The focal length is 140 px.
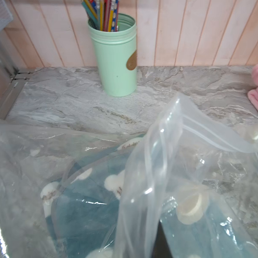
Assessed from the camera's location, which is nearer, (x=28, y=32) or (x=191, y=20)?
(x=191, y=20)

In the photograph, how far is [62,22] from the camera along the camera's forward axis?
16.76 inches

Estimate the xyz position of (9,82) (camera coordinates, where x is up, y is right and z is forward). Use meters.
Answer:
(0.132, -0.353, 0.486)

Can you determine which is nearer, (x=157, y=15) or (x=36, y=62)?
(x=157, y=15)

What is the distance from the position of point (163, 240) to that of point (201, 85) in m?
0.44

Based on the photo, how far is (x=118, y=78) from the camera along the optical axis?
0.36 meters

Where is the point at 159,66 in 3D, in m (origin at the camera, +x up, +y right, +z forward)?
(0.192, 0.102, 0.473)

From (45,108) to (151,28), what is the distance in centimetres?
36.0

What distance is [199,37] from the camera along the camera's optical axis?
0.43m

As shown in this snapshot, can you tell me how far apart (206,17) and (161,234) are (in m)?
0.52

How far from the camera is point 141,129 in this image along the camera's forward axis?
13.34 inches

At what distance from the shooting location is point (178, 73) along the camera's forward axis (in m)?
0.45

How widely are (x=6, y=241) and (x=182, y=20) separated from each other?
591 mm

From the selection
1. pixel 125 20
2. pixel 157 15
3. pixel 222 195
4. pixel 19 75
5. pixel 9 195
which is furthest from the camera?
pixel 19 75

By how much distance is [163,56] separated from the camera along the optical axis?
1.579 feet

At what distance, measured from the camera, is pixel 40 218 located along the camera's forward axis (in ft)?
0.85

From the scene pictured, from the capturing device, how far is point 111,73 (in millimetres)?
358

